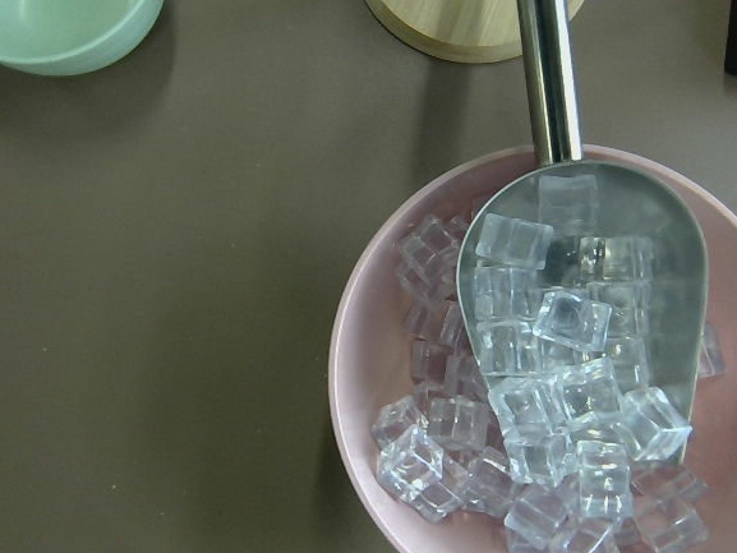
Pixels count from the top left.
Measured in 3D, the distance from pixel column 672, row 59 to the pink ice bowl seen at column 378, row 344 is 25.7 cm.
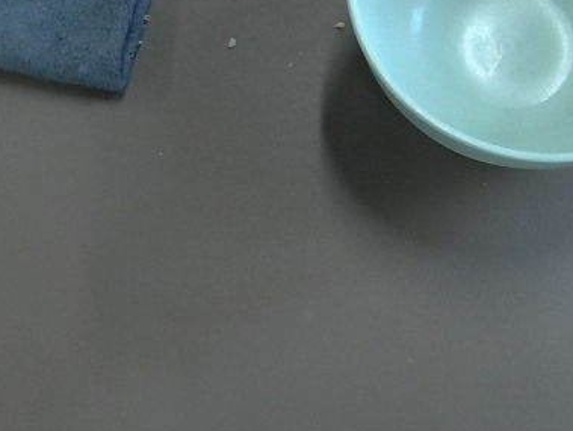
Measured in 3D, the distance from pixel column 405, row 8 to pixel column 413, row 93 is 3.9 cm.
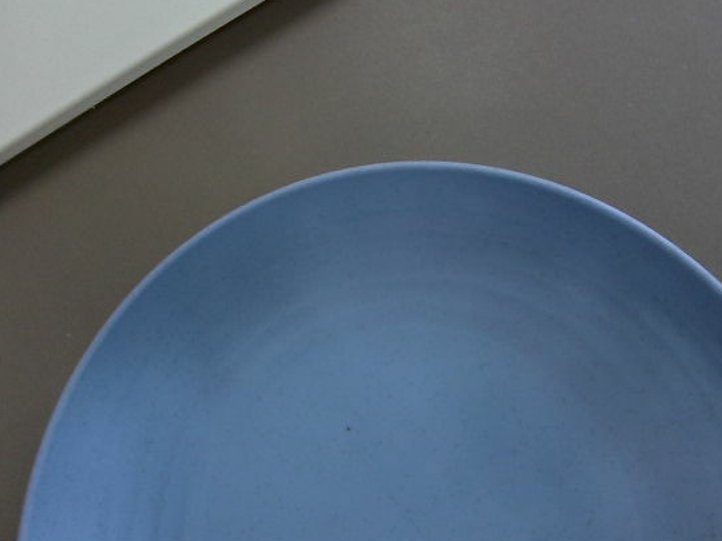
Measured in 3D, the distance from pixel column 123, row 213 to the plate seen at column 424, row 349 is 12.7 cm.
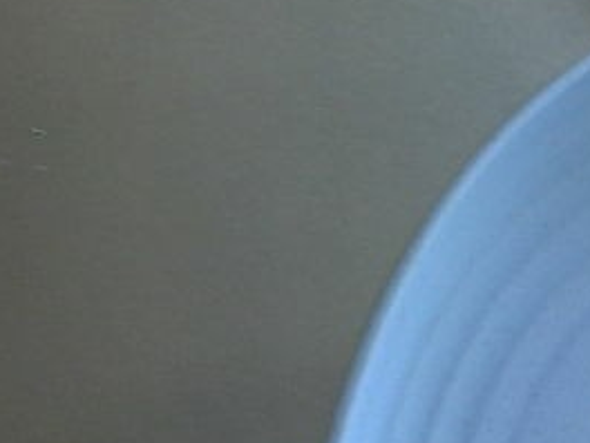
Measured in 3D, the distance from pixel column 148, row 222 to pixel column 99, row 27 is 5.3 cm.
